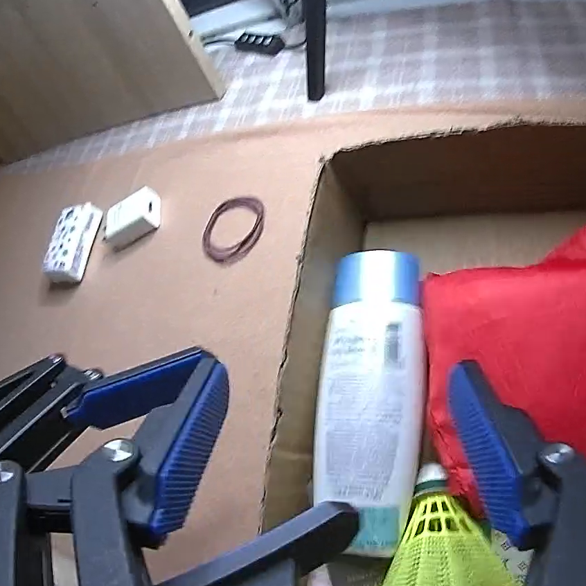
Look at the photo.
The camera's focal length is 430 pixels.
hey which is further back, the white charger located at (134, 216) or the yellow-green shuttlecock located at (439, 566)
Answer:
The white charger
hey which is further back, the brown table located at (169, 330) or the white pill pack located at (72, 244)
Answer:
The white pill pack
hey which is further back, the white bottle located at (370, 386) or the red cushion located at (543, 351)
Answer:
The white bottle
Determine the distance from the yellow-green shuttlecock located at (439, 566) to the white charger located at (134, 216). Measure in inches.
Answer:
Roughly 13 in
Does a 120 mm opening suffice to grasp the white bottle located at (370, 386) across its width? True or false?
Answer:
True
